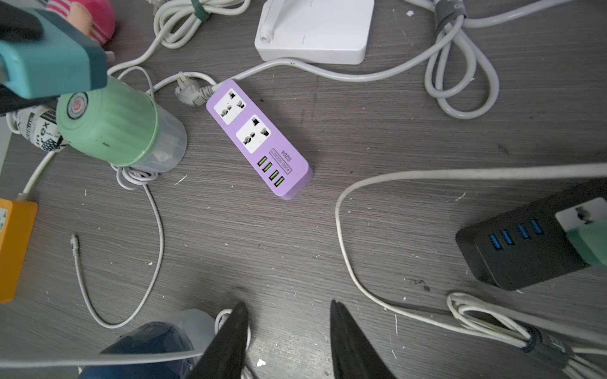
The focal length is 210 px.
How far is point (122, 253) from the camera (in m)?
0.318
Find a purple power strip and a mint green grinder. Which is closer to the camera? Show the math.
Purple power strip: pixel (279, 163), depth: about 23.8 cm
Mint green grinder: pixel (112, 123), depth: about 21.1 cm
Depths: 21.1 < 23.8
Closer: mint green grinder
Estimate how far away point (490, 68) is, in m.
0.214
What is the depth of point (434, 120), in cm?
23.1
